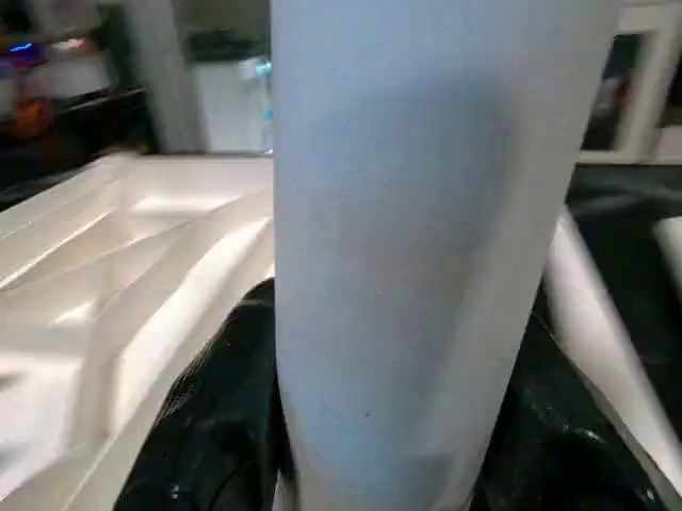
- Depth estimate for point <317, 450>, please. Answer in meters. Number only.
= 0.067
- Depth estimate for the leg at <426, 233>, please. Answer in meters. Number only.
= 0.050
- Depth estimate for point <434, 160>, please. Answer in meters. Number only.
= 0.047
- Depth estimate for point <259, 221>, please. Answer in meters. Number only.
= 0.422
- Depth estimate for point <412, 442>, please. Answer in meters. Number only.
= 0.063
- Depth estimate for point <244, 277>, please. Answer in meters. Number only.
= 0.334
